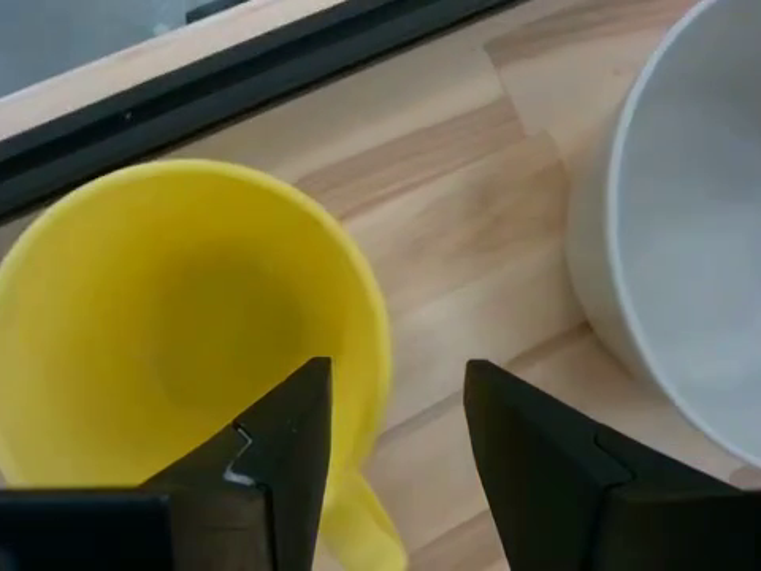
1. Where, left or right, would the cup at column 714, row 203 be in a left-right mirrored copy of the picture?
left
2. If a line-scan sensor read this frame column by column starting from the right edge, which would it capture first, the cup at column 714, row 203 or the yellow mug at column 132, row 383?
the cup
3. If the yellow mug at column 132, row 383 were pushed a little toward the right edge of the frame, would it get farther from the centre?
no
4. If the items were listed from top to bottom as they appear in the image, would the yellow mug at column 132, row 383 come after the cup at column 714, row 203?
yes
